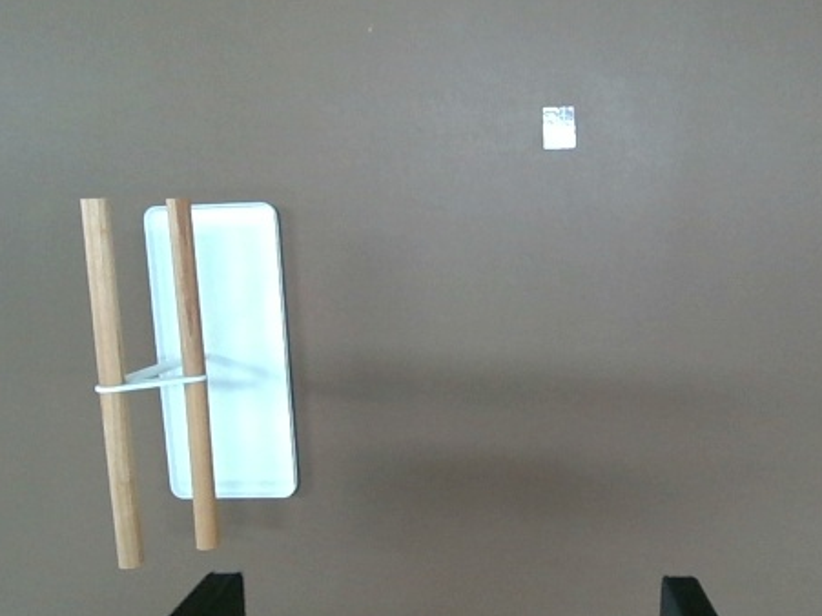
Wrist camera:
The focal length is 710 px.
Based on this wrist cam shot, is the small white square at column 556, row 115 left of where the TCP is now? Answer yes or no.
no

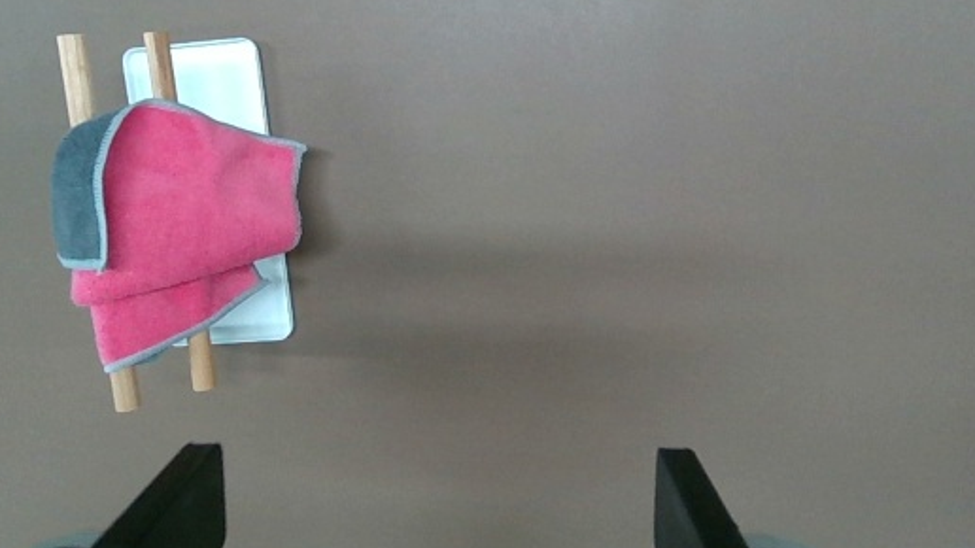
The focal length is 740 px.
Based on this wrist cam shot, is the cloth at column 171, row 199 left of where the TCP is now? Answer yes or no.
yes

